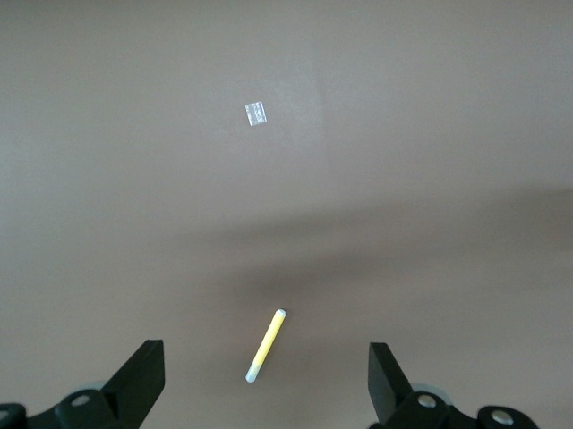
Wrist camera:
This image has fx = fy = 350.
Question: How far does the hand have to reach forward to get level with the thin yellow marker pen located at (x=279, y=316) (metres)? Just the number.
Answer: 0.359

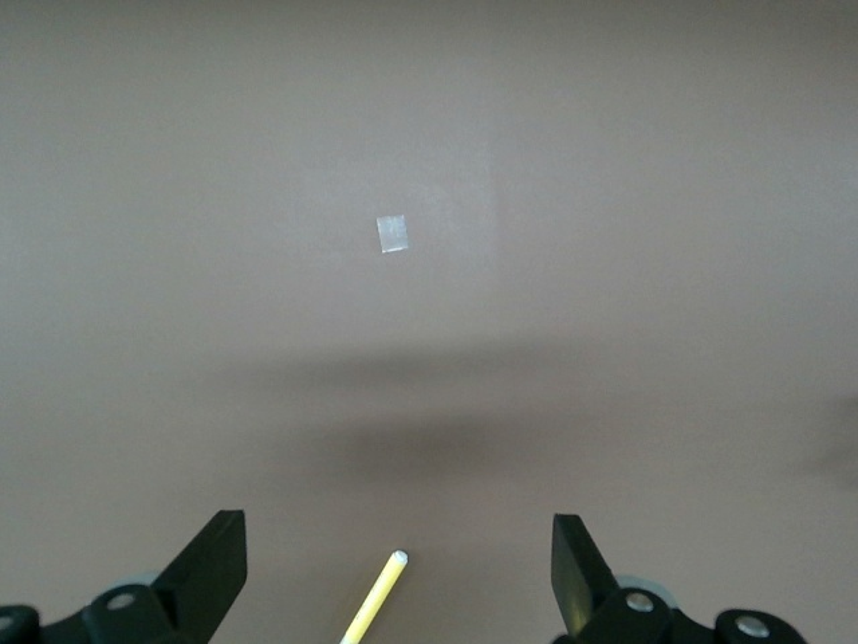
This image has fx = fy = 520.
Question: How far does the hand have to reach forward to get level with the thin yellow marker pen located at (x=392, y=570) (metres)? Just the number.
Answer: 0.302

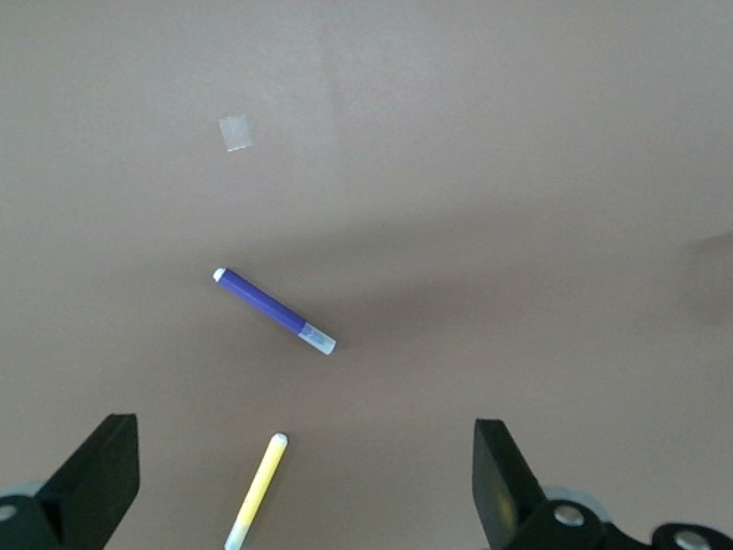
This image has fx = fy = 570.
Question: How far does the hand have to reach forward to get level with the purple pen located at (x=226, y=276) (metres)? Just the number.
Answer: 0.365

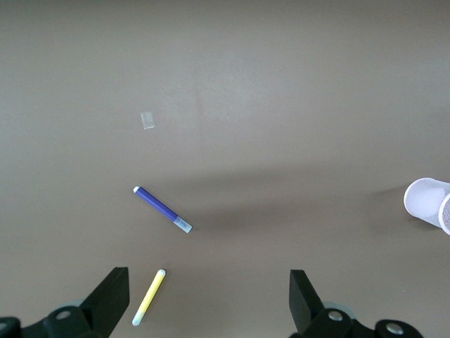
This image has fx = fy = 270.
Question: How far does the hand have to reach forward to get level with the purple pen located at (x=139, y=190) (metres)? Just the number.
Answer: 0.352

